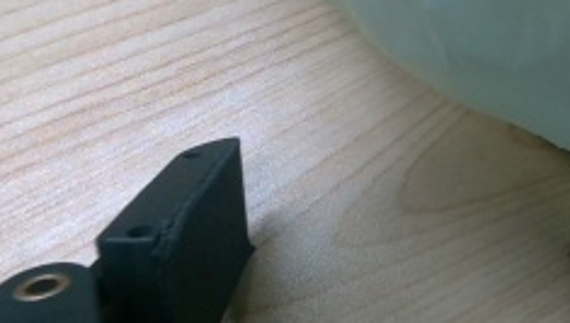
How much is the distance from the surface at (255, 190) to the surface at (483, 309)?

Around 5.4 centimetres, point to point.

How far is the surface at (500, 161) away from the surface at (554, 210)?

Roughly 1.5 centimetres.

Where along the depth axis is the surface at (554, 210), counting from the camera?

10.4 centimetres.

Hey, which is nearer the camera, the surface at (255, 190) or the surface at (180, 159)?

The nearer one is the surface at (180, 159).

